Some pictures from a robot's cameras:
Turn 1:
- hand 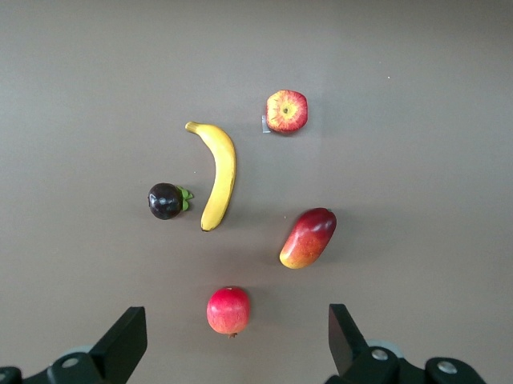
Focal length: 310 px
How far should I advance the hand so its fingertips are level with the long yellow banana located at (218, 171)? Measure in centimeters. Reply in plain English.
Measured along the approach axis, the fingertips are short of the long yellow banana located at (218, 171) by 36.5cm.
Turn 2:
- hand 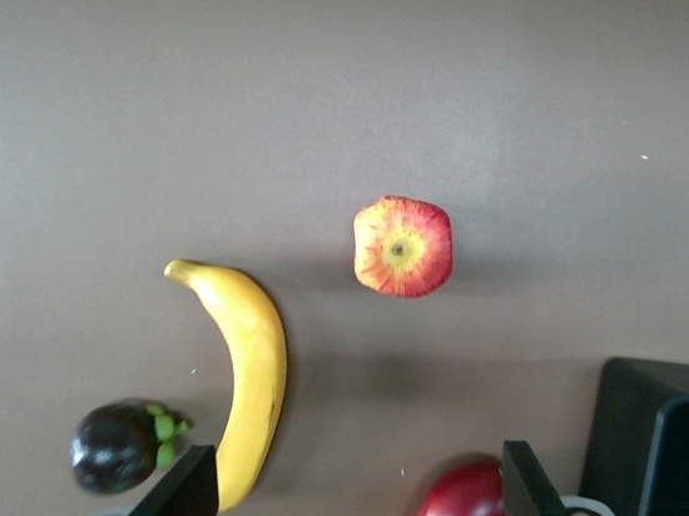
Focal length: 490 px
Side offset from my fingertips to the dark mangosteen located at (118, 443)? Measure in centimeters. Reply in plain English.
Lining my fingers up with the dark mangosteen located at (118, 443) takes a sideways move of 17.8cm left.
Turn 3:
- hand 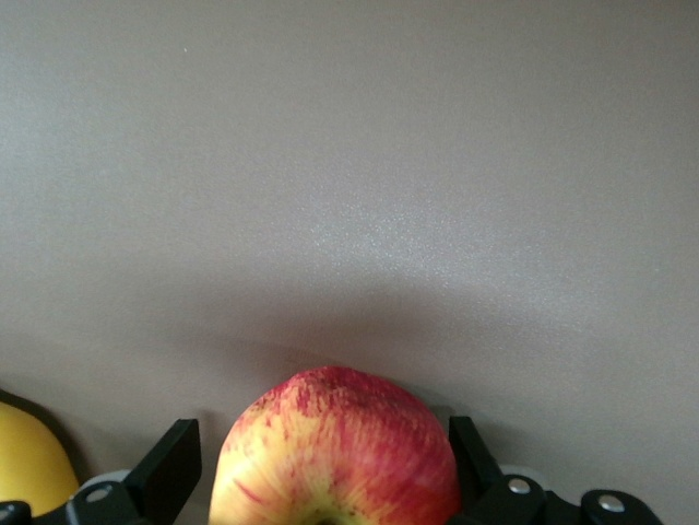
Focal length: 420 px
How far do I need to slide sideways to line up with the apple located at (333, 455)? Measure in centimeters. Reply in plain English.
The left-right offset of the apple located at (333, 455) with respect to the end effector is 0.6cm right.
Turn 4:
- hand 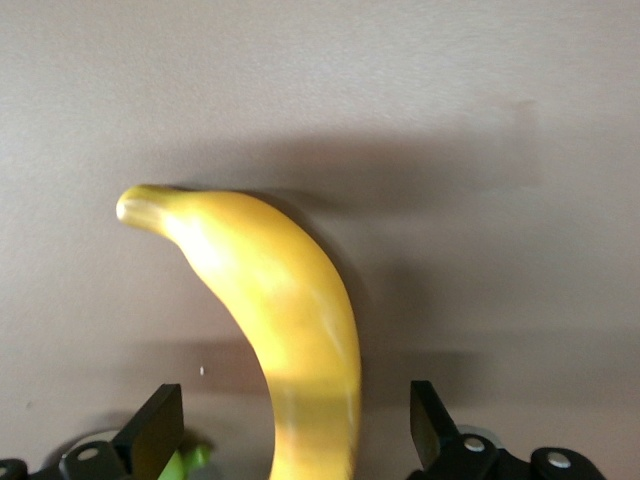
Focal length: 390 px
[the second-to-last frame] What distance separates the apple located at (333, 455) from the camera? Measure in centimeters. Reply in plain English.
In camera coordinates, the apple located at (333, 455) has a depth of 10.5cm.
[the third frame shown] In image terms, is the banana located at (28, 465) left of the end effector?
yes
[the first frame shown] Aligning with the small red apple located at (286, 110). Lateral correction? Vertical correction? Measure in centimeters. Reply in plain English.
The alignment correction needed for the small red apple located at (286, 110) in the gripper's own frame is 5.2cm right and 16.4cm up.
